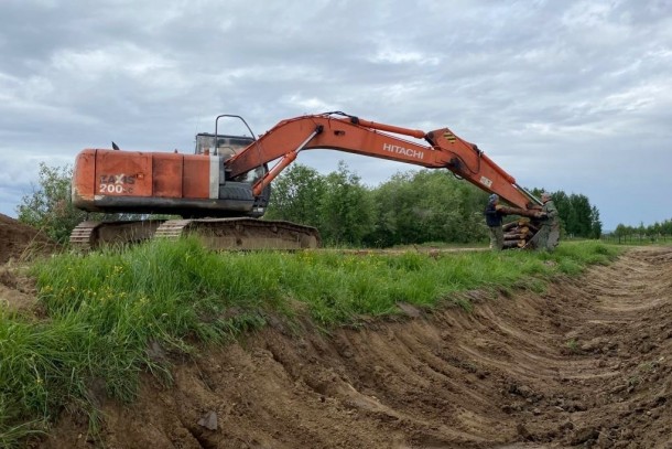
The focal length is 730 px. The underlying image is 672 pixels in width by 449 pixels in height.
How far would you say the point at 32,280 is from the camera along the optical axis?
5.45 meters

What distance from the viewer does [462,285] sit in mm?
11828

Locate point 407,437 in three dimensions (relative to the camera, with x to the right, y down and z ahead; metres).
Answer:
(0.57, 1.71, 5.84)

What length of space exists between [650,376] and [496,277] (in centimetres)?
616

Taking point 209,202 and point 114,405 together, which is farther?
point 209,202

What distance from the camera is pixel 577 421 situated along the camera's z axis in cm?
670

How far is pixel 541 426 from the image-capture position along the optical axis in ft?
21.7

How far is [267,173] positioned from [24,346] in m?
9.74

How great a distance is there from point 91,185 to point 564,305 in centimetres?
957

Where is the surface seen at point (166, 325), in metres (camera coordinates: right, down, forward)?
(-1.27, 0.76, 5.46)

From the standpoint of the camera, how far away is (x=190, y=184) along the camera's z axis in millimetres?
12547

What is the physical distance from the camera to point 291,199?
45375mm

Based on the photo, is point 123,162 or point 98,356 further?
point 123,162

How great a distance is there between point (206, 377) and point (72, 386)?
119cm

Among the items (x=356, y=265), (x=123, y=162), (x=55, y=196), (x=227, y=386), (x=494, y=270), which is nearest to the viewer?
(x=227, y=386)

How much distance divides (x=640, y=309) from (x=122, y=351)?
12.7 metres

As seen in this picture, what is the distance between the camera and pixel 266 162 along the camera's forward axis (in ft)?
45.5

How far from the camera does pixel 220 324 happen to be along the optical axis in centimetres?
599

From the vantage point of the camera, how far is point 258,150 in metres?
13.8

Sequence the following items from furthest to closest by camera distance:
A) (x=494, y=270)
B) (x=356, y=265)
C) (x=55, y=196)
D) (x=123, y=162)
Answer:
1. (x=55, y=196)
2. (x=494, y=270)
3. (x=123, y=162)
4. (x=356, y=265)

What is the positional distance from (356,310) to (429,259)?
16.8ft

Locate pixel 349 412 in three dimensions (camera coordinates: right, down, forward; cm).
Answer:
(11, 153, 592)
